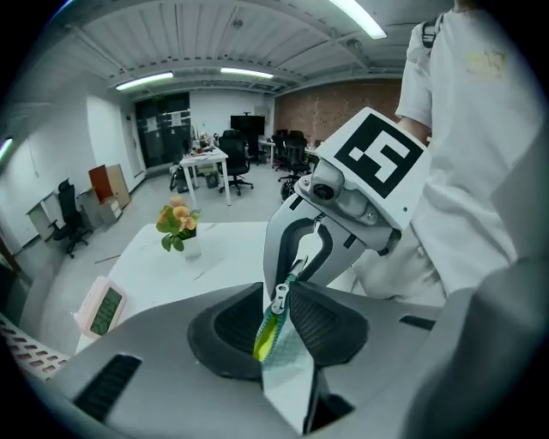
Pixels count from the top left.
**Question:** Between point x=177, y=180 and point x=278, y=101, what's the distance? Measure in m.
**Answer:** 3.99 metres

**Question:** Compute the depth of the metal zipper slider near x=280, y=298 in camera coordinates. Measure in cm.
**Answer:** 12 centimetres

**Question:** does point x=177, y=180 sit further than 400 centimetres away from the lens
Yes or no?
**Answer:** No

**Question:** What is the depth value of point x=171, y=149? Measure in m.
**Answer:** 3.07 metres

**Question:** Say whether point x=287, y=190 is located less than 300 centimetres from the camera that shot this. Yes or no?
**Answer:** Yes

